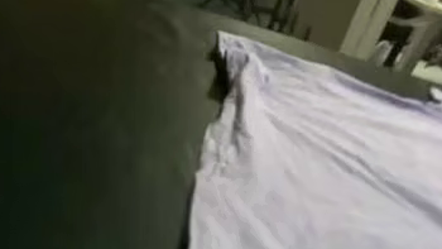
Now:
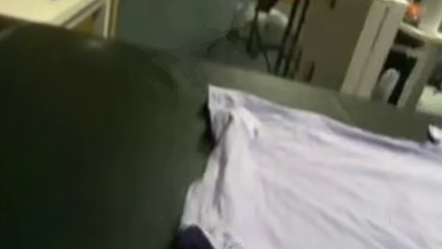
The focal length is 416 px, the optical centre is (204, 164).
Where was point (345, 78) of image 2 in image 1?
[343, 42]
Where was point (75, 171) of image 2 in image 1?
[71, 110]
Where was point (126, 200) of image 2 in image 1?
[127, 143]
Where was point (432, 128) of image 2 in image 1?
[434, 90]
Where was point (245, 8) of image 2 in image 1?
out of view
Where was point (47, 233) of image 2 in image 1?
[43, 171]
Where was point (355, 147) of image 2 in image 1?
[360, 105]
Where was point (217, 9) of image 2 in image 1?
out of view
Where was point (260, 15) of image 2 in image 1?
out of view
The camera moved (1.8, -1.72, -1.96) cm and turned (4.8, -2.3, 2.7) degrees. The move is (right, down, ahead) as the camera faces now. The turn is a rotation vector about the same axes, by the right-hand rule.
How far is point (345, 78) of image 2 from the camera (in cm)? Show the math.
Same point in image 1: (343, 42)
Lens distortion: small
With the camera's turn undone = (343, 42) rotated by (-4.8, 2.3, -2.7) degrees = (354, 71)
Shift in x = 354 - 345 = 9 px, too small to triangulate
Estimated depth ~ 139.1 cm
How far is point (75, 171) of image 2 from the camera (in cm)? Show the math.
Same point in image 1: (71, 110)
Lens distortion: small
With the camera's turn undone = (71, 110) rotated by (-4.8, 2.3, -2.7) degrees = (88, 151)
Shift in y = 151 - 171 = -20 px
Pixels from centre = 151 - 164 = -13 px
Depth = (focal length * move down - pixels from centre * move ahead) / shift = (416 * (-1.72) - (-13) * (-1.96)) / (-20) = (-715.52 - 25.48) / (-20) = -741 / (-20) = 37.0 cm
